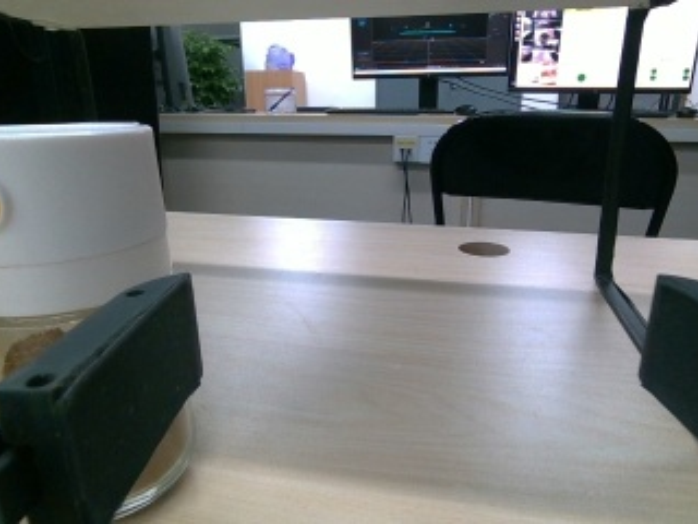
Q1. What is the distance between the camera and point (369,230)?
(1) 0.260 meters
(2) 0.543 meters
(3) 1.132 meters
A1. 2

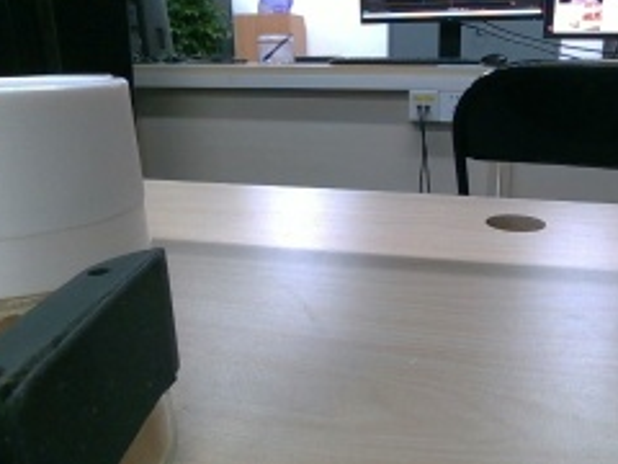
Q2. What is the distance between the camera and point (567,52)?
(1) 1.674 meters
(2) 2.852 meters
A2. 1

